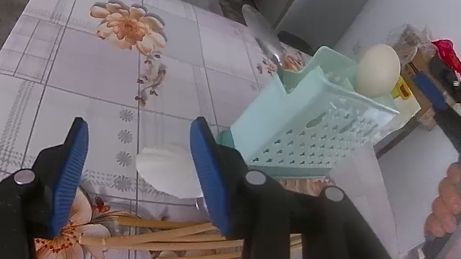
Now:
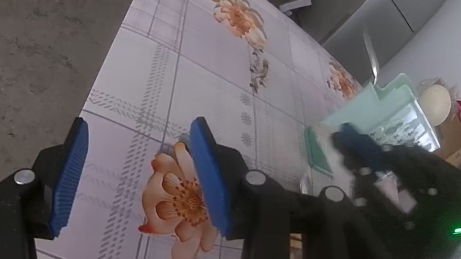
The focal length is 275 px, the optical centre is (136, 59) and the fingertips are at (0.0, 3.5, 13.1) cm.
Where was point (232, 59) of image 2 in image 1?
[113, 75]
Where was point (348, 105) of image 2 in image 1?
[254, 98]
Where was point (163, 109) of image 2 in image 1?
[22, 144]
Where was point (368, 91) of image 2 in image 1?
[273, 84]
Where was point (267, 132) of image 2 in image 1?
[154, 145]
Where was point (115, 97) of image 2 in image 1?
out of view
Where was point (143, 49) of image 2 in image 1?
[5, 89]
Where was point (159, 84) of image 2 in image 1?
[19, 120]
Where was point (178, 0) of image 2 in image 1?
[54, 29]
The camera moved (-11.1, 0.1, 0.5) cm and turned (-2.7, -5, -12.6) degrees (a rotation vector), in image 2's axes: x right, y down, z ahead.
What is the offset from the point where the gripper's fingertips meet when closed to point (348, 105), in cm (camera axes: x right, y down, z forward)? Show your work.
Same point in image 1: (254, 98)
Lens distortion: too large to triangulate
Estimated depth ≈ 23.4 cm
Right of the camera ≈ 23.6 cm
Down from the camera ≈ 5.2 cm
Offset = (right, down, depth) - fingertips = (23.6, 5.2, 23.4) - (0.0, 3.5, 13.1) = (23.6, 1.7, 10.3) cm
Between the fingers? no
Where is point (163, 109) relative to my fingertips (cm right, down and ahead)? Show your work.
Same point in image 1: (22, 144)
Lens distortion: too large to triangulate
Estimated depth ≈ 21.4 cm
Right of the camera = (x - centre x) · depth / focal length = (163 - 136) · 21.4 / 275 = 2.1 cm
Down from the camera = (y - centre y) · depth / focal length = (109 - 59) · 21.4 / 275 = 3.9 cm
Offset = (right, down, depth) - fingertips = (2.1, 3.9, 21.4) - (0.0, 3.5, 13.1) = (2.1, 0.4, 8.3) cm
Between the fingers? no
